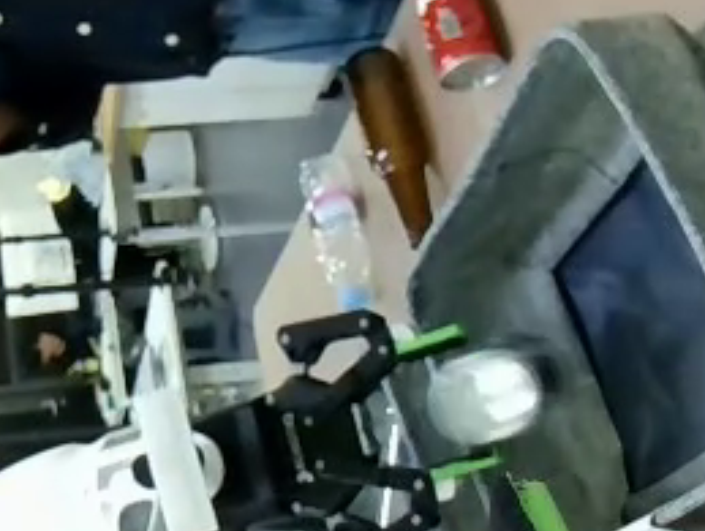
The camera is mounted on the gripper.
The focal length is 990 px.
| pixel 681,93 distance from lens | 386 mm |
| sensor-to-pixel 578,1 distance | 562 mm |
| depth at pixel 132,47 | 990 mm |
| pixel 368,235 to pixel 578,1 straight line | 483 mm |
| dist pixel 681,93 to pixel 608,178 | 136 mm |
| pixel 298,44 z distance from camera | 1062 mm |
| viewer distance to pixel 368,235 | 1015 mm |
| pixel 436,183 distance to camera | 805 mm |
